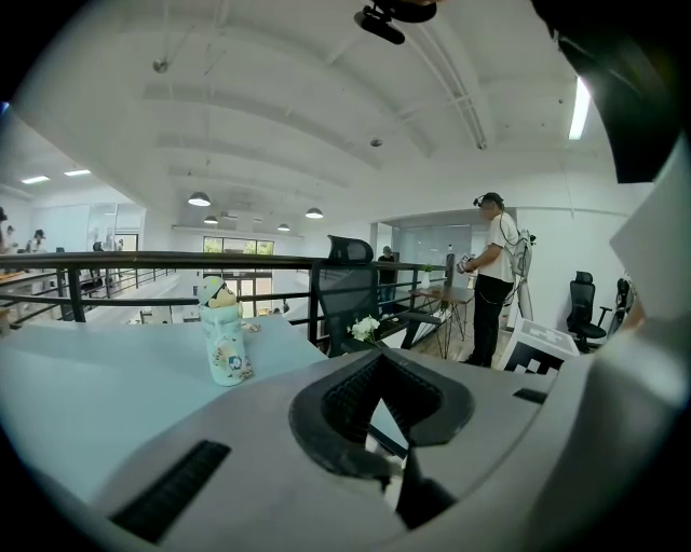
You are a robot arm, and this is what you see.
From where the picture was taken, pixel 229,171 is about 3.75 m away.
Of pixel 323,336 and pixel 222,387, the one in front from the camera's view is pixel 222,387.
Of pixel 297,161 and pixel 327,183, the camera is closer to pixel 297,161.
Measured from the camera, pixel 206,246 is 4.95 m away.
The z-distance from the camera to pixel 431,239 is 4.34 m.
